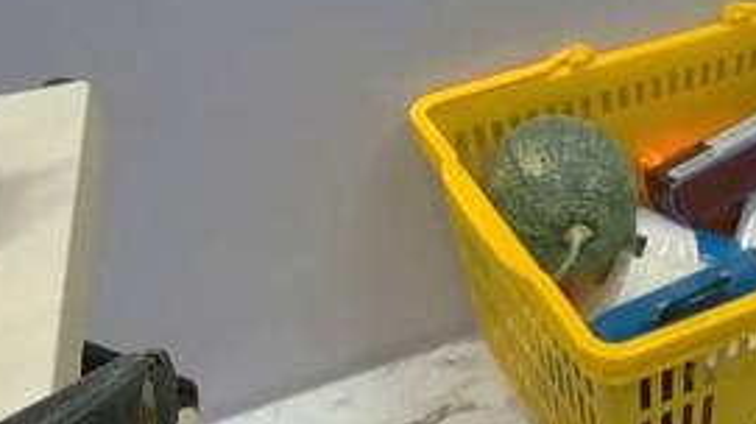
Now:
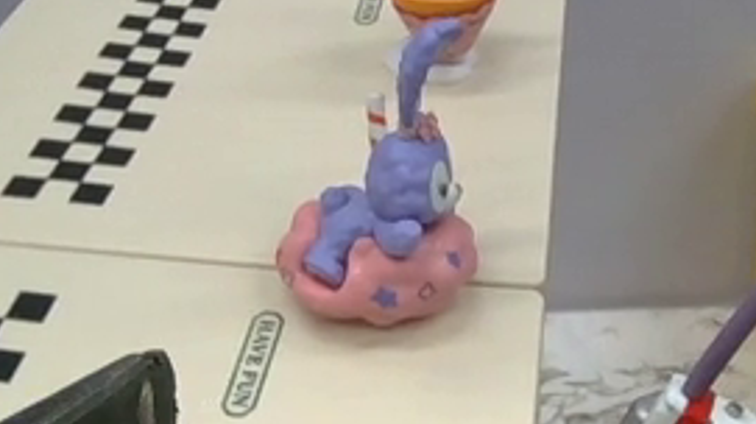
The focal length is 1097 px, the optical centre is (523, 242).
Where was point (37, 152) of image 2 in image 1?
out of view
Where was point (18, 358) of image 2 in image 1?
out of view
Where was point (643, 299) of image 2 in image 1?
[371, 359]
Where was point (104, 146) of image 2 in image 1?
out of view
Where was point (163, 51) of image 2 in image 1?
out of view
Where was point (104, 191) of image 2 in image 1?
out of view
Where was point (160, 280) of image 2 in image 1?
out of view
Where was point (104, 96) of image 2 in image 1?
out of view
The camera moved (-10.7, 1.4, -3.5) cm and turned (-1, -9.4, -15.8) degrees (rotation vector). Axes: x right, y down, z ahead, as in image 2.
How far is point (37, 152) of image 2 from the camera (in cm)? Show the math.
In image 1: out of view, so can't triangulate
Depth by eye ≈ 41.1 cm
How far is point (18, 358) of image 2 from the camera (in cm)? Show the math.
In image 1: out of view, so can't triangulate
Depth by eye ≈ 33.2 cm
